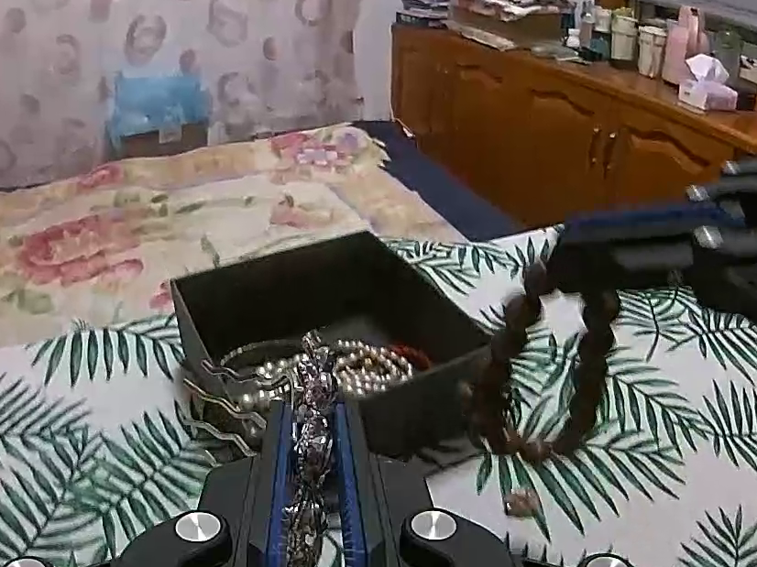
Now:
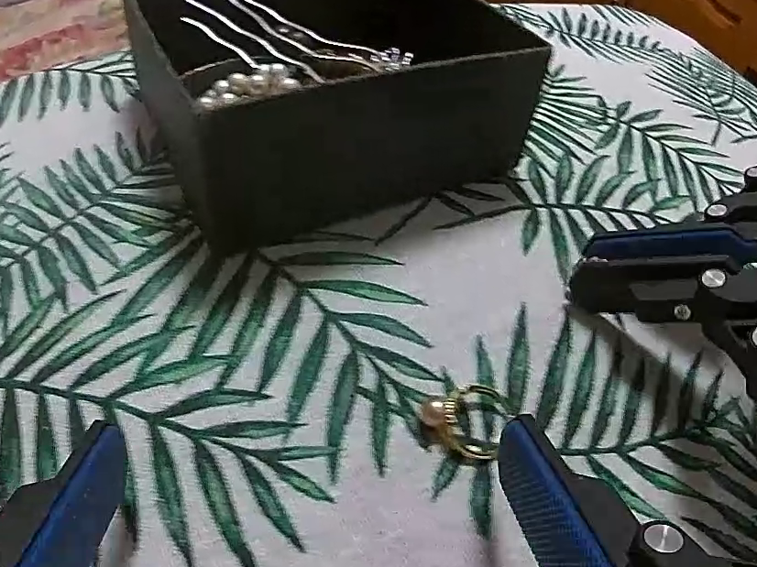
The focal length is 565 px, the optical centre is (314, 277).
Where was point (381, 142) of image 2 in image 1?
[373, 432]
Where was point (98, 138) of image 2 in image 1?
[160, 404]
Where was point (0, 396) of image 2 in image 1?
out of view
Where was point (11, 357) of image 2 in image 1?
out of view
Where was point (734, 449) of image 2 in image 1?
out of view
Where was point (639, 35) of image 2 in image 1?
hidden
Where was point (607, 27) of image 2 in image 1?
hidden
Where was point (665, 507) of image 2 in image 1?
out of view
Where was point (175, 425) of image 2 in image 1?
out of view
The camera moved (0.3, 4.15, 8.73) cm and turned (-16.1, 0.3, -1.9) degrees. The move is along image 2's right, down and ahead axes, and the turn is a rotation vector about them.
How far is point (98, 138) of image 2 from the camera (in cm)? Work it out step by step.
Match in image 1: (160, 404)
Lens distortion: too large to triangulate
Estimated depth ≈ 22.7 cm
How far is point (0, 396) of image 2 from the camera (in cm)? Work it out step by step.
Match in image 1: out of view, so can't triangulate
Estimated depth ≈ 14.5 cm
